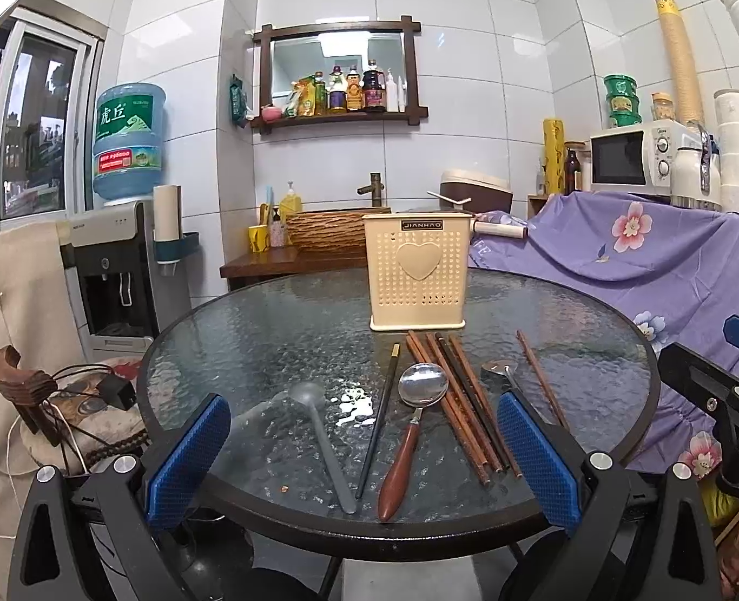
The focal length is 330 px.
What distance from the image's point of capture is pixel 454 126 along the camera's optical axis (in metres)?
1.330

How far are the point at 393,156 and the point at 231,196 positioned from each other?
0.711 meters

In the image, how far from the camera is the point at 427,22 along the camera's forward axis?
45.69 inches

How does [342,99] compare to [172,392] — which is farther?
[342,99]

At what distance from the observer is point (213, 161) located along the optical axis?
97.5cm

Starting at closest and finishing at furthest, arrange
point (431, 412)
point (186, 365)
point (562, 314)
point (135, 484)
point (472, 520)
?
point (135, 484)
point (472, 520)
point (431, 412)
point (186, 365)
point (562, 314)

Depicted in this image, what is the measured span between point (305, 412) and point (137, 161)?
38.42 inches

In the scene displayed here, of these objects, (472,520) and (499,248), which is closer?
(472,520)

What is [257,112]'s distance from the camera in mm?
1263

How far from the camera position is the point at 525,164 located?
1380 millimetres

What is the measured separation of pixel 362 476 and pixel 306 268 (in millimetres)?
876

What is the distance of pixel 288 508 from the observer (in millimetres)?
174

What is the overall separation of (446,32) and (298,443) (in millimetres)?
1732

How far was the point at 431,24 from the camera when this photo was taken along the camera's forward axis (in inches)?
45.80

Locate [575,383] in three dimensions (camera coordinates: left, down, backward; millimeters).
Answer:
(-216, 87, -293)

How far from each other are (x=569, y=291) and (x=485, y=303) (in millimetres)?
216

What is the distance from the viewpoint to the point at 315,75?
1177 mm

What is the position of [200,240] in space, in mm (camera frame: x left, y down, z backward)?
(594, -211, -1050)

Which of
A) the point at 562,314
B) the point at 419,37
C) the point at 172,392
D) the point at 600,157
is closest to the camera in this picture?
the point at 172,392

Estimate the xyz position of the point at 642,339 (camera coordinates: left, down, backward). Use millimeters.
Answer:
(-393, 57, -357)

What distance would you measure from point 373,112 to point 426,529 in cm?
139.9

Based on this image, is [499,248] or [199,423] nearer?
[199,423]

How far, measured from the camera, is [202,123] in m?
0.929
